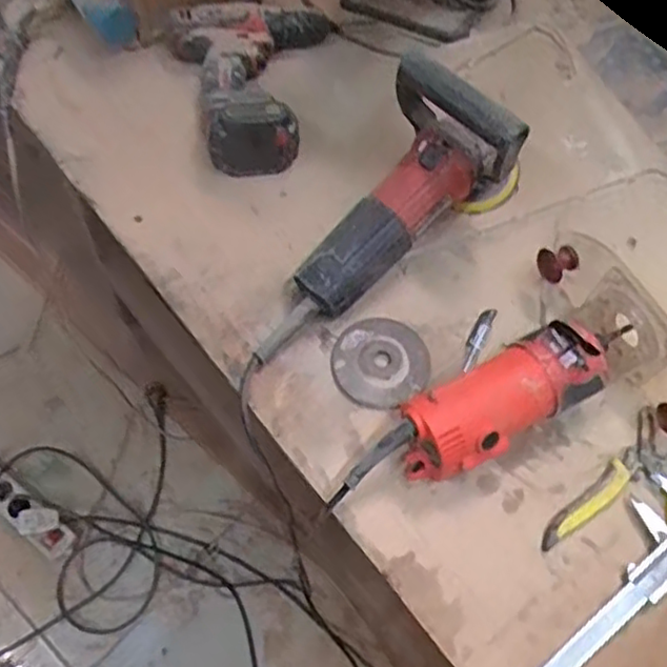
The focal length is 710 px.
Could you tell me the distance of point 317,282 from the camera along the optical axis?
621mm

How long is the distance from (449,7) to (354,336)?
436 mm

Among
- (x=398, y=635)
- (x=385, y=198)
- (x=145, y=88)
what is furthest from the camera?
(x=398, y=635)

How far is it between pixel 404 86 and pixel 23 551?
1016 millimetres

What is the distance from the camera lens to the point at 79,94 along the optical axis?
2.718 feet

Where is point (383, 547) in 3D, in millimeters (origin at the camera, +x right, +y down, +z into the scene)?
(40, 173, 580)

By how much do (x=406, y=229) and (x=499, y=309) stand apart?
0.12 m

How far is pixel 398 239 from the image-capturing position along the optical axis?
0.63 meters

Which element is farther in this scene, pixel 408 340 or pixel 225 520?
pixel 225 520

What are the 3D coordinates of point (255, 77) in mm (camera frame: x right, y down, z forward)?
(-82, -269, 747)

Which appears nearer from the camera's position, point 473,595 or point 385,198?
point 473,595

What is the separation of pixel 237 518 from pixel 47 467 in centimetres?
36.7

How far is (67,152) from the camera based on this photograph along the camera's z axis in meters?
0.72

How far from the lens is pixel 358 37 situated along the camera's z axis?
814 millimetres

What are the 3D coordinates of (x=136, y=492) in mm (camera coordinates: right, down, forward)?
(-347, 280, 1258)

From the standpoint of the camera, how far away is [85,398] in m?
1.28

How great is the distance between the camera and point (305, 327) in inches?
25.38

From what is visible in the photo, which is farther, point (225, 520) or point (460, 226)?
point (225, 520)

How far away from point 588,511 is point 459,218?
0.30 meters

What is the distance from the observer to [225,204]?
0.71 meters

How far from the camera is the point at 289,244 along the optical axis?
696mm

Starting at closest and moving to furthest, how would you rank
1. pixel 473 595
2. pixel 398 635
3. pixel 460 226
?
pixel 473 595 < pixel 460 226 < pixel 398 635

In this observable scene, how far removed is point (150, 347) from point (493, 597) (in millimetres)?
1066
